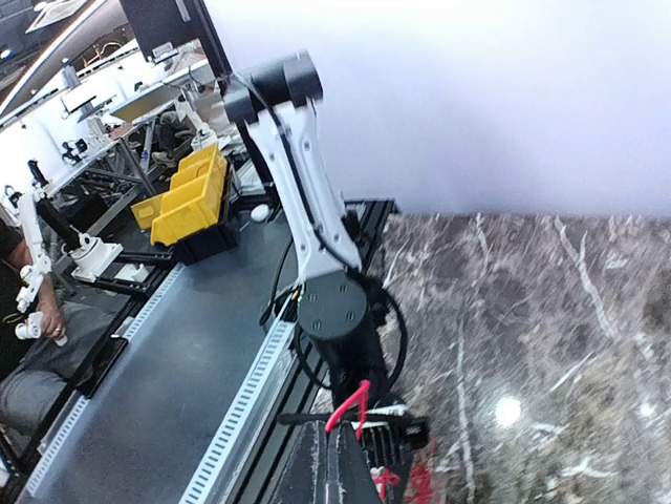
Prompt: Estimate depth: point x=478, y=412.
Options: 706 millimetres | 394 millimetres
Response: 394 millimetres

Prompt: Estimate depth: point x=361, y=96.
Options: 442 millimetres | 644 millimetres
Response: 644 millimetres

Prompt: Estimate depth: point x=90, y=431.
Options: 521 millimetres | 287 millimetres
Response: 521 millimetres

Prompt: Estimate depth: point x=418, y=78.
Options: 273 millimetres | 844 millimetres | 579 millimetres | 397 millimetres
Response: 579 millimetres

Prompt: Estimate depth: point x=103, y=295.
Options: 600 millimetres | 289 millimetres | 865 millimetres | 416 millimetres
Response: 865 millimetres

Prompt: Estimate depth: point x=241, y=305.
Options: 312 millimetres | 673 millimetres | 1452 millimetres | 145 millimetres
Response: 673 millimetres

